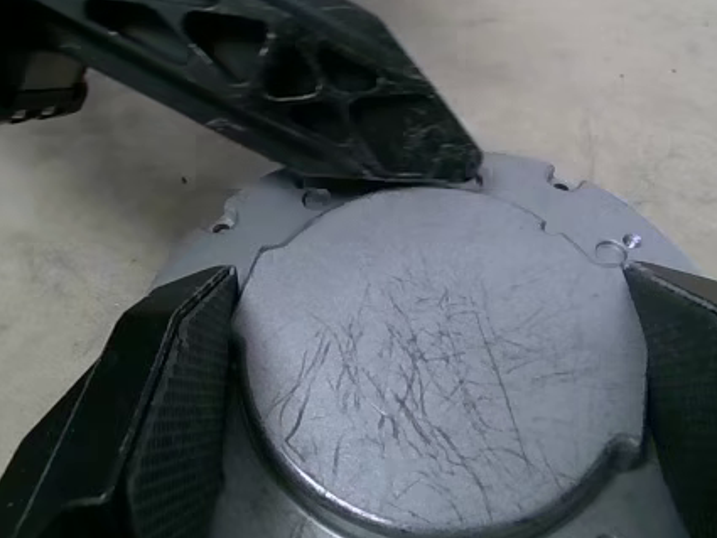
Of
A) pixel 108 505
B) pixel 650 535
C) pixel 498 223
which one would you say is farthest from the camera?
pixel 498 223

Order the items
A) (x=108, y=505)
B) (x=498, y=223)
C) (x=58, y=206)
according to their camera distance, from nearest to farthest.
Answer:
(x=108, y=505) → (x=498, y=223) → (x=58, y=206)

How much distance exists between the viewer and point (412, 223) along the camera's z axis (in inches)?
4.17

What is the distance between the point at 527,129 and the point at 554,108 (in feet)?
0.04

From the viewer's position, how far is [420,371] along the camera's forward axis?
0.300 ft

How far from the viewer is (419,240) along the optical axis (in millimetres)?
104

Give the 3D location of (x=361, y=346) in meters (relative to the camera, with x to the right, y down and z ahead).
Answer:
(0.001, 0.011, 0.094)

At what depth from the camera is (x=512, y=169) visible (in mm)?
116

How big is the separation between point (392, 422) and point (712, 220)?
9.4 centimetres

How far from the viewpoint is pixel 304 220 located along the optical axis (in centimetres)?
10.7

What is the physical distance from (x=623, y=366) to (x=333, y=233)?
46mm

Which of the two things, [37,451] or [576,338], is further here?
[576,338]

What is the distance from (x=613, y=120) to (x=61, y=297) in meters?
0.13

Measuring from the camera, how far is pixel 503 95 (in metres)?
0.16

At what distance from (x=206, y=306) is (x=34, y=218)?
0.07 metres

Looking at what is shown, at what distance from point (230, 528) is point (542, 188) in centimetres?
7.2

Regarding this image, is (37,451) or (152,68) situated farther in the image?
(152,68)

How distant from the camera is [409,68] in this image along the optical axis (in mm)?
101

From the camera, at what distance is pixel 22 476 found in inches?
2.44

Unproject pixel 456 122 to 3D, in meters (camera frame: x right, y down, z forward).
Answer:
(0.016, -0.024, 0.108)

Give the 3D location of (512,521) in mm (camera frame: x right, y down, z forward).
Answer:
(18, 30, 81)

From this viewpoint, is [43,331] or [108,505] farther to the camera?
[43,331]

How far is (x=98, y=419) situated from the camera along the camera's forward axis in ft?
0.21
